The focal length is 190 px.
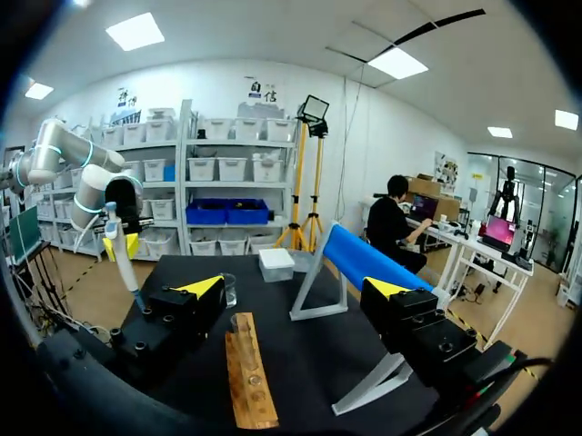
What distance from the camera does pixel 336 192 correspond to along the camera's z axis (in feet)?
8.906

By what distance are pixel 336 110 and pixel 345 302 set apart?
2.633 m

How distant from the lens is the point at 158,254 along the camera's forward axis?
5.497 feet

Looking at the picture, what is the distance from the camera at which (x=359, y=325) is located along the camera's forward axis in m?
0.421

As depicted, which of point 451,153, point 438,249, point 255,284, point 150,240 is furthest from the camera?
point 451,153

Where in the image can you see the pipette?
[119,241]

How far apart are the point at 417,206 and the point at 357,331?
6.324 ft

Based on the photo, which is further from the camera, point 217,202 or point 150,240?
point 217,202

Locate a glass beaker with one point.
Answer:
(227, 289)

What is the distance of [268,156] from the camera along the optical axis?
1.675 m

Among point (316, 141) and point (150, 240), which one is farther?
point (316, 141)

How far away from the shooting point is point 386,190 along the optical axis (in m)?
2.985

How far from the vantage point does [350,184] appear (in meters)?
2.764

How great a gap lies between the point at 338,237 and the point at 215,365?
378 mm

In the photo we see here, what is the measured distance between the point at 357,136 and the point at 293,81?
1244 mm

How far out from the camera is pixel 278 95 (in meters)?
2.164

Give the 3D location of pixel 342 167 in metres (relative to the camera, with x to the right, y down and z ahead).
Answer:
(0.684, -0.649, 2.655)

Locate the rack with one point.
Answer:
(247, 369)

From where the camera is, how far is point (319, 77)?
2234 mm

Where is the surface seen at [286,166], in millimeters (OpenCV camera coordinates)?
(-97, -562, 2302)
